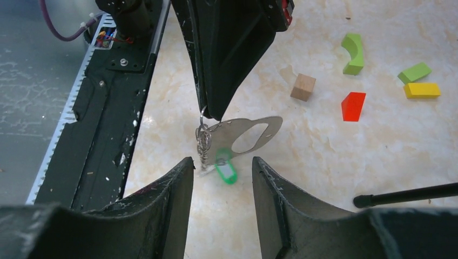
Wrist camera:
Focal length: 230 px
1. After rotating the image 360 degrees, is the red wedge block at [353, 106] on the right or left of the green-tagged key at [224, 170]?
Right.
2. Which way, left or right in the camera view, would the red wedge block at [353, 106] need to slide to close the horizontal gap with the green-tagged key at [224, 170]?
Left.
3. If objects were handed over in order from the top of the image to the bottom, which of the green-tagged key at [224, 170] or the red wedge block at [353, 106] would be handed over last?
The green-tagged key.
